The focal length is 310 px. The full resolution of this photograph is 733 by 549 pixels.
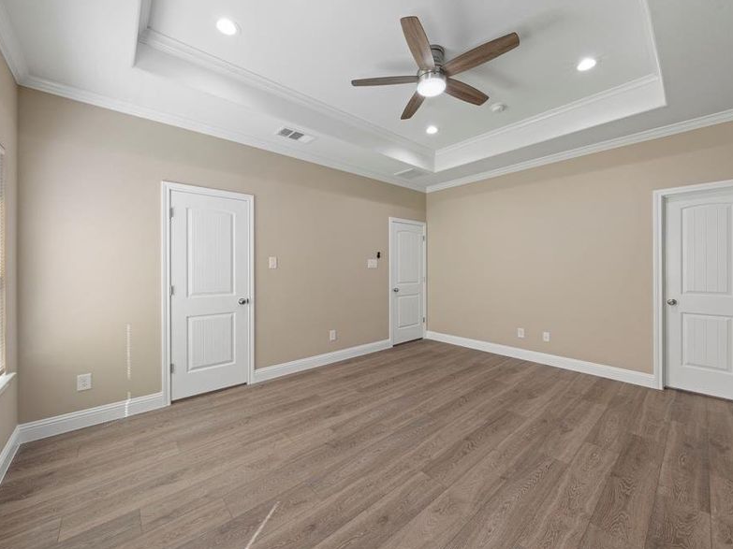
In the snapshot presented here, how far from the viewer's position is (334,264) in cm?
435

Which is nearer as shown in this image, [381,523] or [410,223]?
[381,523]

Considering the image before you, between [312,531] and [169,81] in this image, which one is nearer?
[312,531]

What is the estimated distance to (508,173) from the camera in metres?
4.59

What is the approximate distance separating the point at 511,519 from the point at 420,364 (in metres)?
2.59

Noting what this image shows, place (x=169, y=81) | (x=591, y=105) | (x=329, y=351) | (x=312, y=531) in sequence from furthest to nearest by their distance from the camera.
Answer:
(x=329, y=351) → (x=591, y=105) → (x=169, y=81) → (x=312, y=531)

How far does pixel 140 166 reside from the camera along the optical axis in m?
2.82

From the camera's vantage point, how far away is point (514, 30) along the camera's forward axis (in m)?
2.30

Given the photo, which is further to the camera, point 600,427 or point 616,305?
point 616,305

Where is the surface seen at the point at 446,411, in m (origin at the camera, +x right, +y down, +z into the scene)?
(0.72, 1.24, 2.89)

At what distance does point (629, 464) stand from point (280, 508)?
7.41ft

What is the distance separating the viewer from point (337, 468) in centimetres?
208

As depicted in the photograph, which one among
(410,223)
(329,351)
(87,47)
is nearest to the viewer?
(87,47)

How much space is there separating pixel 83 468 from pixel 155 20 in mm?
3090

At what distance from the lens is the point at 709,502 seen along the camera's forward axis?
181cm

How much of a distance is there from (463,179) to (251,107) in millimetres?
3433

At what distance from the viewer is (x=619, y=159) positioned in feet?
12.1

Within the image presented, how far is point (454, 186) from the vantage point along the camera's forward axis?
5.26 m

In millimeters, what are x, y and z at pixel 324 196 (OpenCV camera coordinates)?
(-576, -1053, 4215)

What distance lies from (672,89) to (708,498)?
2983mm

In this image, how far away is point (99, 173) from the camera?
8.56 feet

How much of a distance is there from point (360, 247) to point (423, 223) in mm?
1540

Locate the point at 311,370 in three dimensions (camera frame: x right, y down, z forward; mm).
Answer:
(-712, 1224, 3994)
